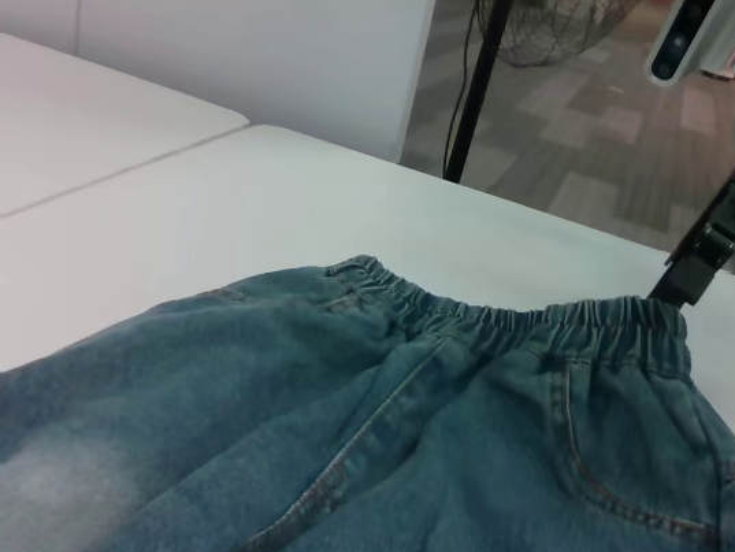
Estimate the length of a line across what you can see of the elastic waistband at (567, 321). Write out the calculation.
Physical size: about 19.4 cm
Endpoints: (351, 286), (685, 341)
Apparent size = sqrt((685 - 351)^2 + (341 - 286)^2) = 338 px
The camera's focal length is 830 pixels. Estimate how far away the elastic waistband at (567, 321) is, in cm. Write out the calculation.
Depth = focal length * physical size / apparent size = 830 * 19.4 / 338 = 47.6 cm
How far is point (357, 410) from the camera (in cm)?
39.4
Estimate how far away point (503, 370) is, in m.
0.458
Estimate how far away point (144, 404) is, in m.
0.355
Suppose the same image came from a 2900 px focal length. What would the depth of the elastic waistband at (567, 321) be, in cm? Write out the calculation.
Depth = focal length * physical size / apparent size = 2900 * 19.4 / 338 = 166.4 cm
